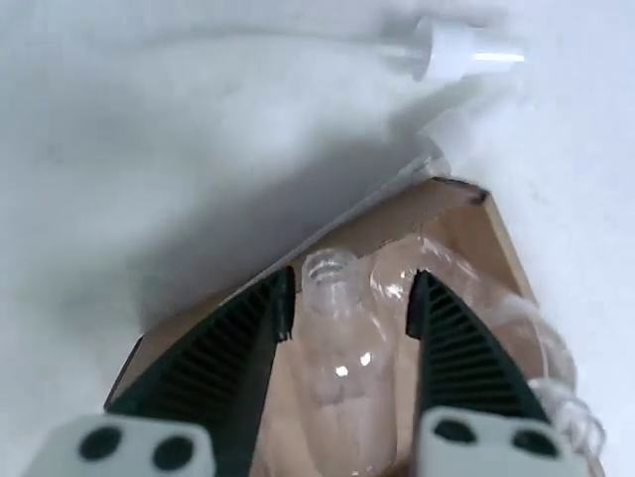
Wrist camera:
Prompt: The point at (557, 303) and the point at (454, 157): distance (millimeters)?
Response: I'd say 101 mm.

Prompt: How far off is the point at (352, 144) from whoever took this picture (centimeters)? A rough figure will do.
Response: 21 cm from the camera.

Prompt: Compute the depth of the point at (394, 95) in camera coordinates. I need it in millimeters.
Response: I'd estimate 208 mm.

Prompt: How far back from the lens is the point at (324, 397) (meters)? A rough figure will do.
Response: 0.22 m, roughly.

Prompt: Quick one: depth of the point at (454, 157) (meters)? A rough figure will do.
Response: Roughly 0.22 m.

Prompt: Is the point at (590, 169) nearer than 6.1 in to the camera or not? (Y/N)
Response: N

